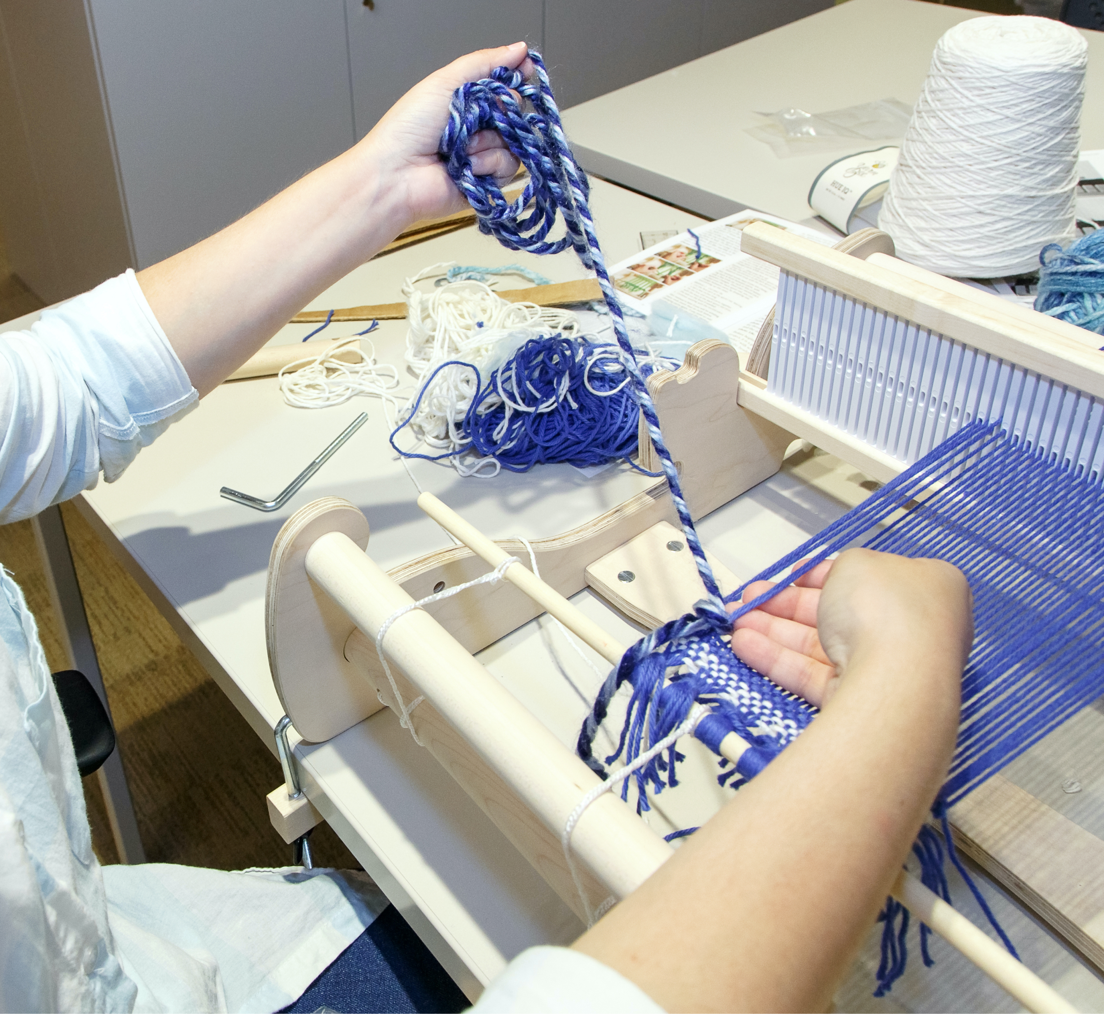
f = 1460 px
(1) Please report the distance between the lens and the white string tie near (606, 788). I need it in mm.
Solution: 713 millimeters
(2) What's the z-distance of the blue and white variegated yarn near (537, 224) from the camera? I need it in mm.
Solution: 997 millimeters
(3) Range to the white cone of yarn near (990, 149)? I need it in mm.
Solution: 1211 millimeters
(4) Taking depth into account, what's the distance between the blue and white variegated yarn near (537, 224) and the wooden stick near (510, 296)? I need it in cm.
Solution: 33.6 centimeters
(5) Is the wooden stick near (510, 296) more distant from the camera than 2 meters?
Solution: no
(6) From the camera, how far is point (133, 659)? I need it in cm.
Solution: 176.3 centimeters
